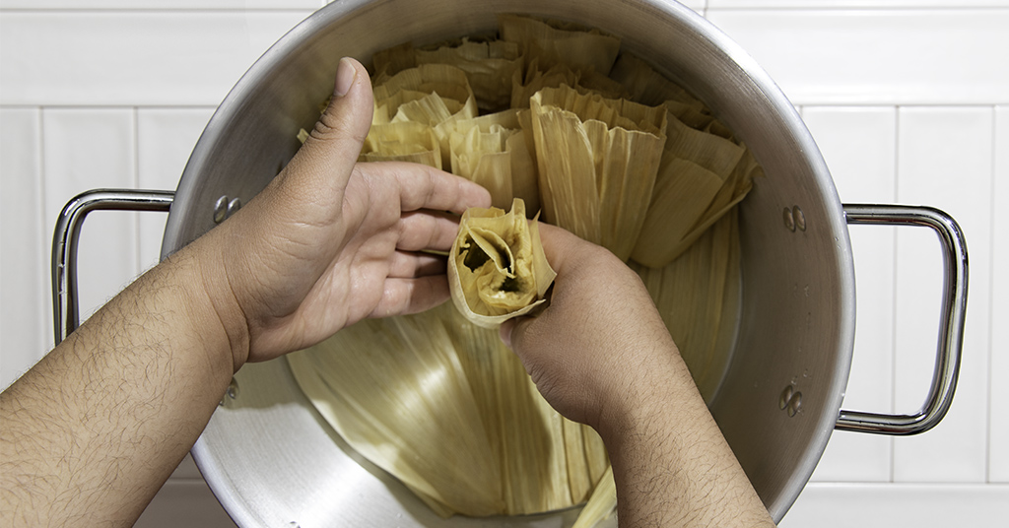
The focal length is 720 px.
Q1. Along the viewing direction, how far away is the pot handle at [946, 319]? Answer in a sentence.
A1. From the lens, the pot handle at [946, 319] is about 40.1 centimetres away.

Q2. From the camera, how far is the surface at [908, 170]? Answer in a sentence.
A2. In camera coordinates, the surface at [908, 170] has a depth of 57.3 centimetres.

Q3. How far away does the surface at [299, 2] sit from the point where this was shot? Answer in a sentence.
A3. The estimated depth of the surface at [299, 2] from the camera is 56.4 centimetres.

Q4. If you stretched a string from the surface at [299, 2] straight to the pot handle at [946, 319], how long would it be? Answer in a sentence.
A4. The segment joining the surface at [299, 2] and the pot handle at [946, 319] has a length of 49.9 centimetres.

